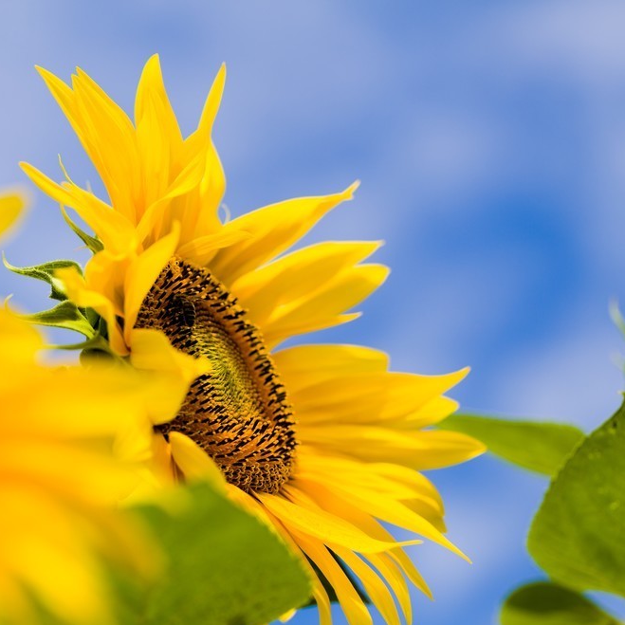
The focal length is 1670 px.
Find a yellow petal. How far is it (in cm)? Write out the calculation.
Location: (395, 444)
Opposite edges: (299, 436), (482, 451)
Size in pixels = √((482 - 299)² + (451 - 436)²) = 184 px
Physical size ≈ 7.1 cm
Distance = focal length · physical size / size in pixels = 1670 · 7.1 / 184 = 64.4 cm
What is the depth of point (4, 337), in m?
0.389
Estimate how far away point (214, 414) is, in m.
0.641
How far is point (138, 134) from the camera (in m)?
0.588
